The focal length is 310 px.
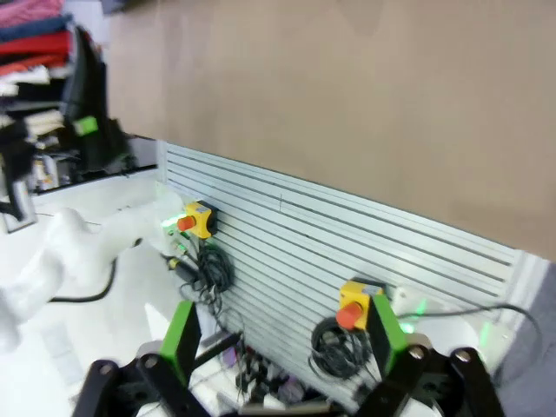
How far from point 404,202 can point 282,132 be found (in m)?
0.204

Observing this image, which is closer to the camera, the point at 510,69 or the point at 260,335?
the point at 510,69

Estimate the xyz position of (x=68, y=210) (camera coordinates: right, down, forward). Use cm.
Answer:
(-55.4, -1.2, 70.6)

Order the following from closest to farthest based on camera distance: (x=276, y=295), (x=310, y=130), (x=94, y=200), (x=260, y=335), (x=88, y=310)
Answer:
(x=310, y=130)
(x=276, y=295)
(x=260, y=335)
(x=94, y=200)
(x=88, y=310)

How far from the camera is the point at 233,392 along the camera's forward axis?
88.3 centimetres

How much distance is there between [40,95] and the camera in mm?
1288

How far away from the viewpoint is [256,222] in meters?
0.753

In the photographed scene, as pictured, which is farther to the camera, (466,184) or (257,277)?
(257,277)

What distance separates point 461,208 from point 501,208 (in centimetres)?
4.9

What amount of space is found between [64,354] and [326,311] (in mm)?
1167

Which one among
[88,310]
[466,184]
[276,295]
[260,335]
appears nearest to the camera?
[466,184]

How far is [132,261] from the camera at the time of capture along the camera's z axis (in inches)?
47.87

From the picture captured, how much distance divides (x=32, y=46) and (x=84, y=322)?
1492 millimetres

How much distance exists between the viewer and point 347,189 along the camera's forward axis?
16.28 inches

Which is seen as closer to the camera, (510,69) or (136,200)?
(510,69)

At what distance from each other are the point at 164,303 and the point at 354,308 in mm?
1006

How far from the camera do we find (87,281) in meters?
0.693

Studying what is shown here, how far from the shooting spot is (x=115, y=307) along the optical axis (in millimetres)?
1213

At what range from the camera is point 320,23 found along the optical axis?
362 millimetres

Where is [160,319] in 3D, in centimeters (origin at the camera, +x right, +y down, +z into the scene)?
(-45.4, 40.3, 111.7)

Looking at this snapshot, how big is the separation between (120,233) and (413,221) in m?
0.724

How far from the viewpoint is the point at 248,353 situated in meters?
0.923

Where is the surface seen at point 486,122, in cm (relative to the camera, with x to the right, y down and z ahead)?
(22.2, -9.8, 27.5)
